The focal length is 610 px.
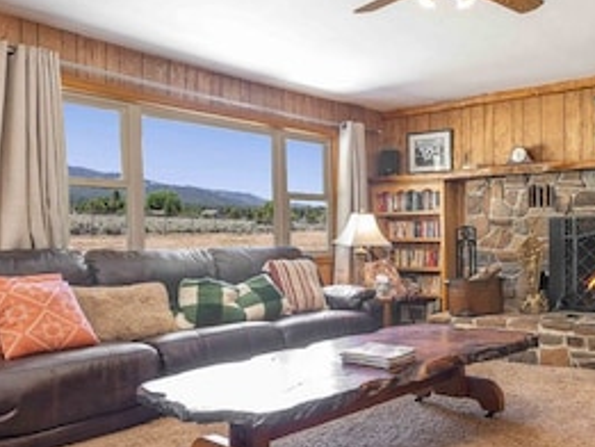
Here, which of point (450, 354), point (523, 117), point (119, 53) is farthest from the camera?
point (523, 117)

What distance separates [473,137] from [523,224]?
0.99m

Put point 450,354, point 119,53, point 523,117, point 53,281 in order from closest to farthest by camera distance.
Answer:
point 450,354
point 53,281
point 119,53
point 523,117

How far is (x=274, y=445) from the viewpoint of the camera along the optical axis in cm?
272

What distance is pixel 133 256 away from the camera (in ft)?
12.7

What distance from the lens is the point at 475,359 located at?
8.50 feet

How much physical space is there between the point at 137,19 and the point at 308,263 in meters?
1.98

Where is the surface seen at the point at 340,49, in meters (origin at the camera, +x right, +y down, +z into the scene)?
(0.32, -1.16, 4.14)

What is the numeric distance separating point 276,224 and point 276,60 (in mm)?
1471

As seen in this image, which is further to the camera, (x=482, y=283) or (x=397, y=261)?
(x=397, y=261)

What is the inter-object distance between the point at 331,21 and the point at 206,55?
3.59 feet

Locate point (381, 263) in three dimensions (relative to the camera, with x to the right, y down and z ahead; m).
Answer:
(0.76, 0.36, 5.26)

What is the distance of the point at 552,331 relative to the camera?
408cm

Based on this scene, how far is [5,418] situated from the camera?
8.51ft

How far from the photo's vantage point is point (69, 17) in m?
3.72

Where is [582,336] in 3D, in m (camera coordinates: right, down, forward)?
(1.96, 0.77, 3.94)

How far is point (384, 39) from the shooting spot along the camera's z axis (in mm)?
3939

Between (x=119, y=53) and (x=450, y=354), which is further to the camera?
(x=119, y=53)

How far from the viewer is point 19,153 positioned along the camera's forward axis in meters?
3.66

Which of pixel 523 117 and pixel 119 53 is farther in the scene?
pixel 523 117

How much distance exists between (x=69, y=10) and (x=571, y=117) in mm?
3747

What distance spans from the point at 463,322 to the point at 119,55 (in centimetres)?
310

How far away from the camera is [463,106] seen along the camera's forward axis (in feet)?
18.3
